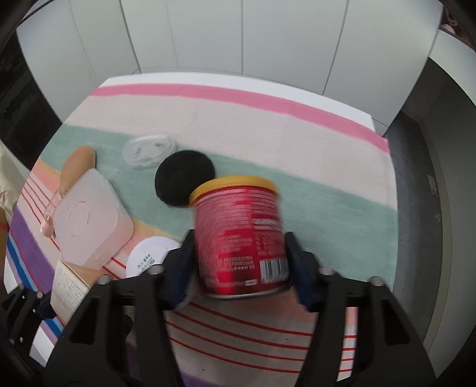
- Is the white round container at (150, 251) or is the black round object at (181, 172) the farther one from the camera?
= black round object
